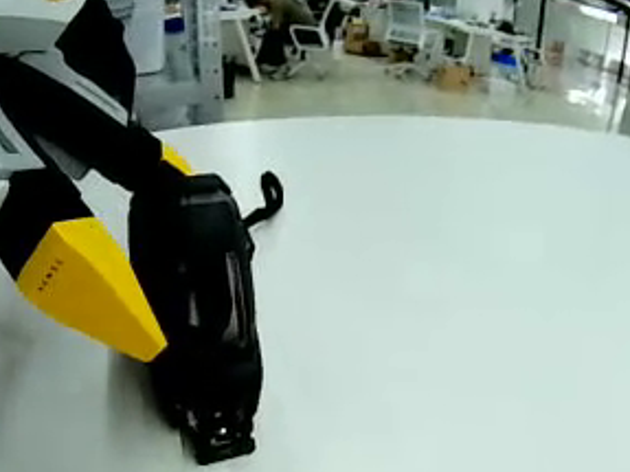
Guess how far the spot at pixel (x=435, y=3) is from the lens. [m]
~5.013 m

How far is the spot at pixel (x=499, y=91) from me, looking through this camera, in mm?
~4073 mm

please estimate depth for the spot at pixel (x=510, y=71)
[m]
~4.312 m

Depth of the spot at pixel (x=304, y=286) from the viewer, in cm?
~26.4 cm

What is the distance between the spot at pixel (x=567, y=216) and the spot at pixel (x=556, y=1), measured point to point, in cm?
~576.6 cm

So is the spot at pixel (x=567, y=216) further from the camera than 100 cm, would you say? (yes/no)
No

